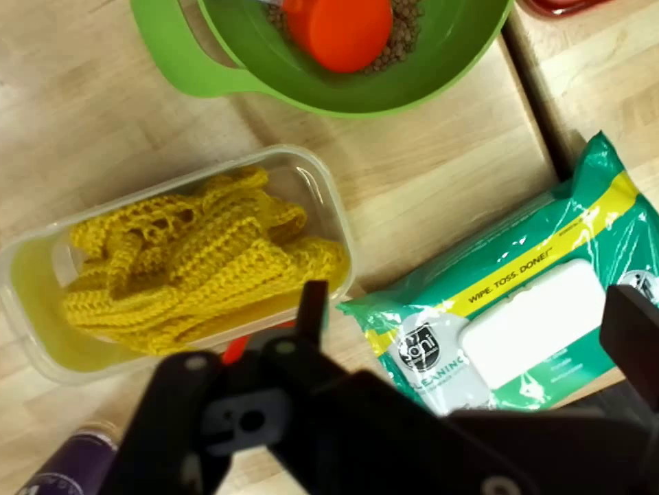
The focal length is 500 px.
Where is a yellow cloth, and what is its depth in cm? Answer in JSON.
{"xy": [197, 255], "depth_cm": 29.9}
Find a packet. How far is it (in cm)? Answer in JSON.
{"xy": [514, 279], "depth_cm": 35.9}
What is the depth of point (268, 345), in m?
0.115
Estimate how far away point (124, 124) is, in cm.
37.9
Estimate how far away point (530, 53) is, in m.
0.376
